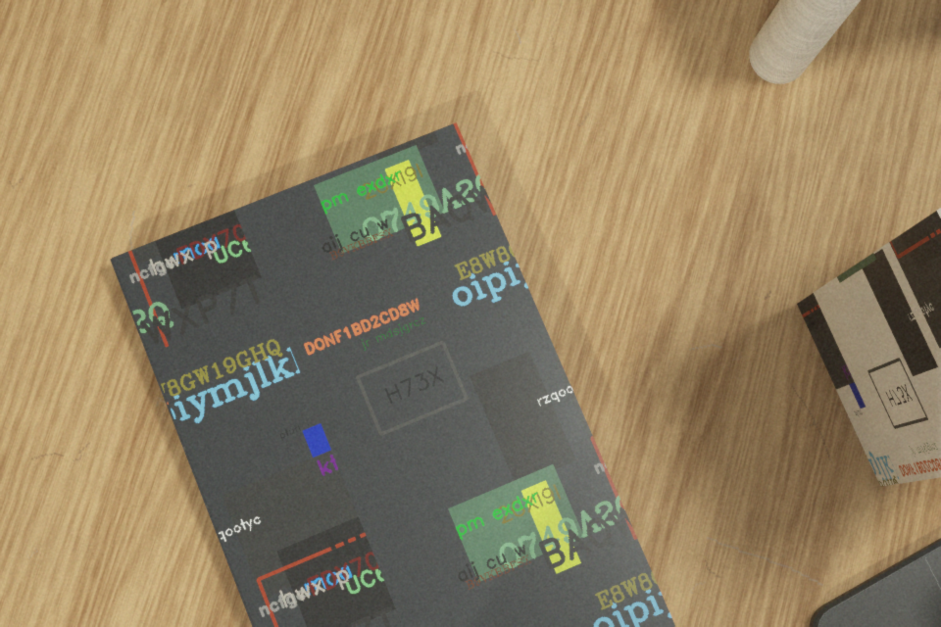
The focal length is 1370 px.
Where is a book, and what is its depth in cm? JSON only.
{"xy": [384, 409], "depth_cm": 52.4}
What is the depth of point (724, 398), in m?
0.544
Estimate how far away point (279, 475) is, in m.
0.518
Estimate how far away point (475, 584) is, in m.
0.514
